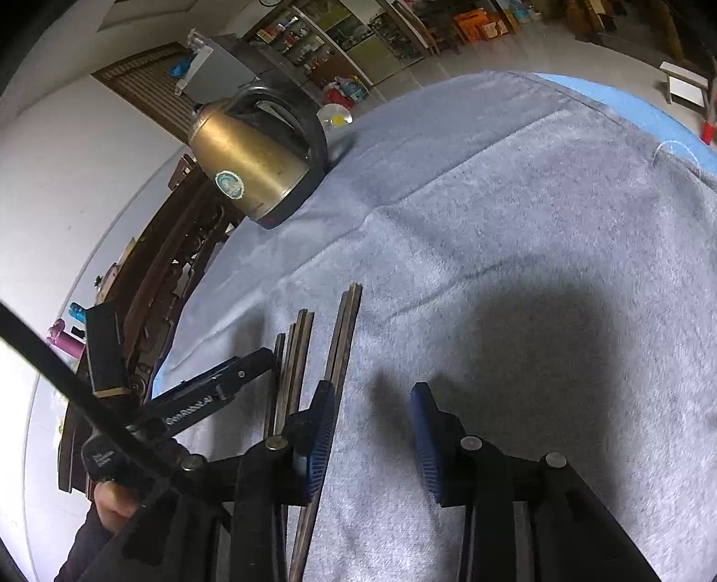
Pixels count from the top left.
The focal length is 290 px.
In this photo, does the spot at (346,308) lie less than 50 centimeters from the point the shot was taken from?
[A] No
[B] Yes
B
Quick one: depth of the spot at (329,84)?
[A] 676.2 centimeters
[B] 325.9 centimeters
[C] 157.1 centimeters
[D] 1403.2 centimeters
B
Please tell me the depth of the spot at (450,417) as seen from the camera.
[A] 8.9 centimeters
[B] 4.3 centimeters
A
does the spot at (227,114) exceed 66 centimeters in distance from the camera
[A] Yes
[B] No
B
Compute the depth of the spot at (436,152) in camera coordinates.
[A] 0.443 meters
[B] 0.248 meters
B
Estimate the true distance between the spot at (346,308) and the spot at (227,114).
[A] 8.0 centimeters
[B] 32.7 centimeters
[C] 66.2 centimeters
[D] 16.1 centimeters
B
